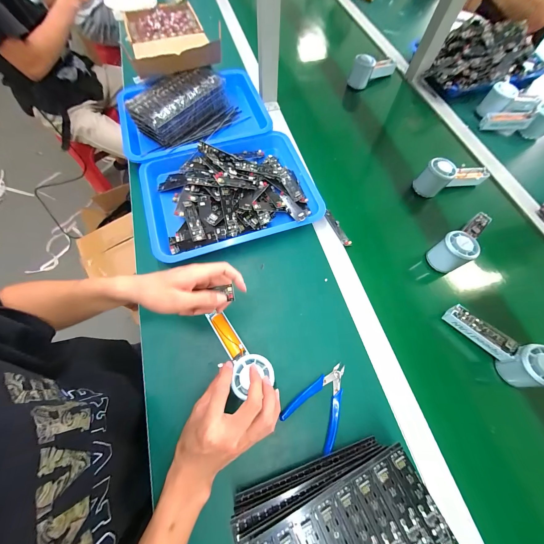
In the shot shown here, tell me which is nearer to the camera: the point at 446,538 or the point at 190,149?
the point at 446,538

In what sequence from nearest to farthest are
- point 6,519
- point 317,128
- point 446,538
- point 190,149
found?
1. point 6,519
2. point 446,538
3. point 190,149
4. point 317,128

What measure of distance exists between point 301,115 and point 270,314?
687 mm

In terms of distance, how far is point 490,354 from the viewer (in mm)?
379

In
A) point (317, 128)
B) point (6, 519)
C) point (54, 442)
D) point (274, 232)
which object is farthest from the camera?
point (317, 128)

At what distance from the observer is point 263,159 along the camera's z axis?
0.538 meters

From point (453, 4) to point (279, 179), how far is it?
1.888ft

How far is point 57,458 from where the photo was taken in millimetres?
199

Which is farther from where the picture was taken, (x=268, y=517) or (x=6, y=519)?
(x=268, y=517)

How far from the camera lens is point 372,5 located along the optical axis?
0.919 m

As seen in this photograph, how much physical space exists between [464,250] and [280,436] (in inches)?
16.46

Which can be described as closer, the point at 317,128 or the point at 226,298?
the point at 226,298

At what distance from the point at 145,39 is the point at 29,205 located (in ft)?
5.772

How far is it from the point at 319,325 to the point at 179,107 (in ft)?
1.756

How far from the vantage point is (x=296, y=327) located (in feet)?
1.344

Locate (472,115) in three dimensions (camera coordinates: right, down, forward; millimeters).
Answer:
(536, -418, 627)

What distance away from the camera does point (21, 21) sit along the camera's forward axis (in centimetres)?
67.9

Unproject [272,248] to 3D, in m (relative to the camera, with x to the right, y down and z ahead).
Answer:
(0.001, -0.043, 0.437)

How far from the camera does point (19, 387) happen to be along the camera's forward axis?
220 mm

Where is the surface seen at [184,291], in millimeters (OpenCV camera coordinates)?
(-107, 24, 290)

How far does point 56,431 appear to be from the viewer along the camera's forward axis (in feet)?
0.679

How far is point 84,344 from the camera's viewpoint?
382 mm

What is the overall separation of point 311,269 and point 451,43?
77.8 cm
